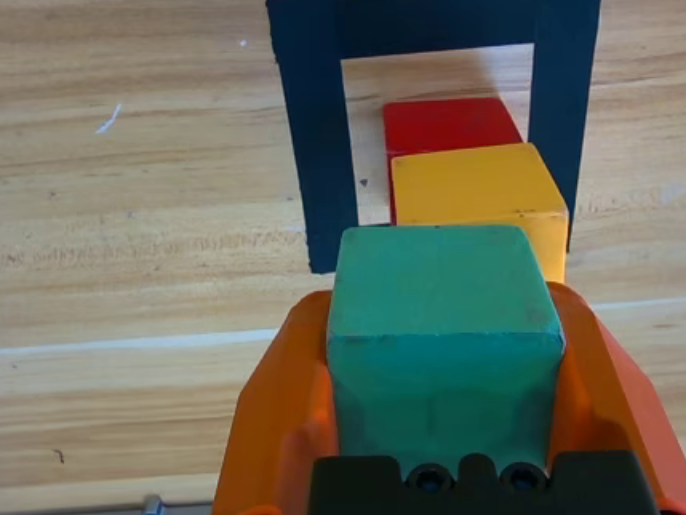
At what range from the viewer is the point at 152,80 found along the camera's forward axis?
0.689 feet

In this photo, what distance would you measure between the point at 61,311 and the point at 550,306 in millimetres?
217

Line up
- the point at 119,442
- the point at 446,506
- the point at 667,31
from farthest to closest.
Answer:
the point at 119,442
the point at 667,31
the point at 446,506

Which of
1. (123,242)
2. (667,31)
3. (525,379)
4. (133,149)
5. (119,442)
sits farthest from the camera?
(119,442)

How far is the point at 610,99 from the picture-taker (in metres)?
0.208

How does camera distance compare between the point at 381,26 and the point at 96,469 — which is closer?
the point at 381,26

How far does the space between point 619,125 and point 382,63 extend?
0.085 metres

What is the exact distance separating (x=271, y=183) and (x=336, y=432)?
132 mm

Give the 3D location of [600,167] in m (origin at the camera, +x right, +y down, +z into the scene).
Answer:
(0.093, -0.033, 0.222)

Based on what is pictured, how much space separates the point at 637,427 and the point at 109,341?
0.233 m

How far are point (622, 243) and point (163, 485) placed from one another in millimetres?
253

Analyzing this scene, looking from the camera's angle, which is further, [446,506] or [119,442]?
[119,442]

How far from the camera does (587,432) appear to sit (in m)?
0.095

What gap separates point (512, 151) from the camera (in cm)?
17.0

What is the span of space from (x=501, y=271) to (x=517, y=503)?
0.182 ft

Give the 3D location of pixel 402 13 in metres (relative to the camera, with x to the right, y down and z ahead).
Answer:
(0.019, -0.075, 0.195)

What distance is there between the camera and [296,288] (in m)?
0.256

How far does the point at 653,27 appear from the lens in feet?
0.638

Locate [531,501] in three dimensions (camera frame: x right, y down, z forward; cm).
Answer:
(2.2, 2.8, 6.9)

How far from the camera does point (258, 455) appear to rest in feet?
0.302

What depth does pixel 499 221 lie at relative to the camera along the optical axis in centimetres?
14.6

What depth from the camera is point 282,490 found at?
0.283ft

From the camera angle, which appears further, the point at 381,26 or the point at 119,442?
the point at 119,442
